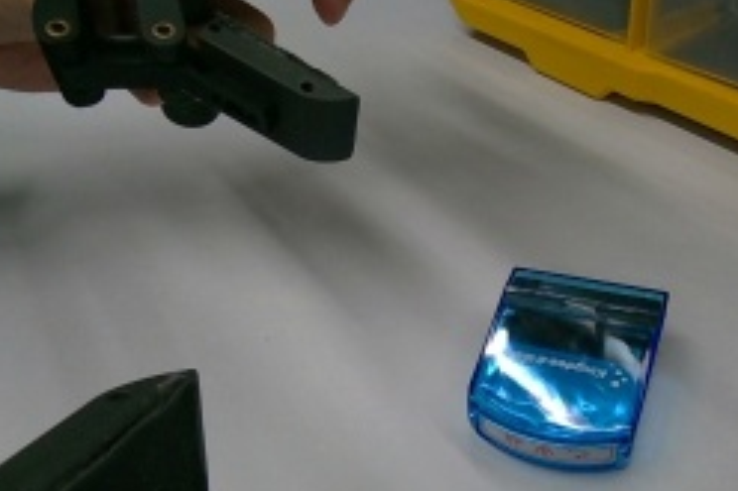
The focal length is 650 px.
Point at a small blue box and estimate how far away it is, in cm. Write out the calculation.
Position in the image: (563, 373)
Endpoints: (482, 348), (644, 389)
Span in pixels = √((644 - 482)² + (389 - 348)²) = 167 px
True span ≈ 4.7 cm
Depth = focal length · true span / span in pixels = 650 · 4.7 / 167 = 18.3 cm
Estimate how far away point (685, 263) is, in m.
0.235
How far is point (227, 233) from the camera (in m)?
0.276
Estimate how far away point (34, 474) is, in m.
0.063
